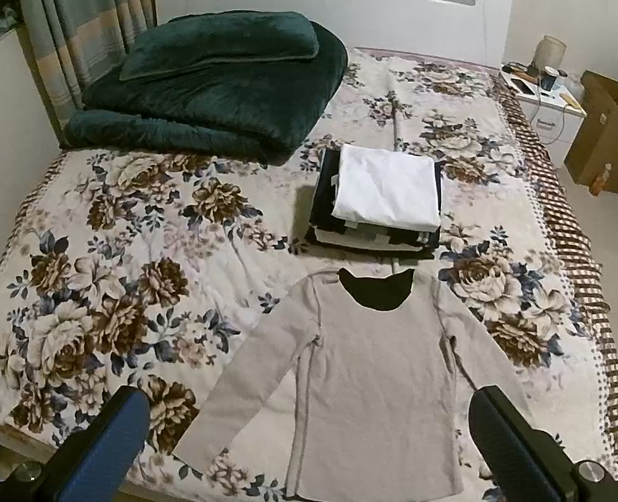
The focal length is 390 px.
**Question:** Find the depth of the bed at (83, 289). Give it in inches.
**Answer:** 31.2 inches

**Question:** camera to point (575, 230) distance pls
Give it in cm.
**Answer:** 90.9 centimeters

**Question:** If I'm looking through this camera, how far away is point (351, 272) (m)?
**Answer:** 0.844 meters

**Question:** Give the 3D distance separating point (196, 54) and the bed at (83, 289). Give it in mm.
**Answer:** 792 millimeters

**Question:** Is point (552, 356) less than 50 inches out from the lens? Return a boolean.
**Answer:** true

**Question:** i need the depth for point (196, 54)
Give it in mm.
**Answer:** 1089 millimeters

